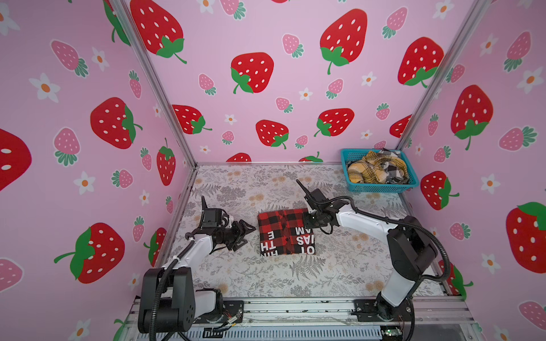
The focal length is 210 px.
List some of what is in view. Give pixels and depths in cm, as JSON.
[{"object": "yellow plaid shirt", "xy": [373, 168], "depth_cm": 107.6}, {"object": "aluminium rail frame", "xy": [329, 318], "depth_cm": 74.2}, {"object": "teal plastic basket", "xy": [348, 155], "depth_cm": 118.0}]
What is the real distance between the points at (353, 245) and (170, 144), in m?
0.986
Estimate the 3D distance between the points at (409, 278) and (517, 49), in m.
0.718
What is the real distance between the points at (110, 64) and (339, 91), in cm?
86.0
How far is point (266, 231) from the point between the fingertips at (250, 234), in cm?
7.8
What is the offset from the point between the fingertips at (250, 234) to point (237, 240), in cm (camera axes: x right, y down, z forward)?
-3.6, -0.1, -9.0
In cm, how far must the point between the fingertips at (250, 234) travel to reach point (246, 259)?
10.7
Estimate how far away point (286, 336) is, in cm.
70.9
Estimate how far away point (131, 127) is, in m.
0.766
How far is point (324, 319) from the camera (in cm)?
74.2
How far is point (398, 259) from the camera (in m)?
0.489
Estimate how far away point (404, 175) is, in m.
1.061
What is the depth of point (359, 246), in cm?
91.7
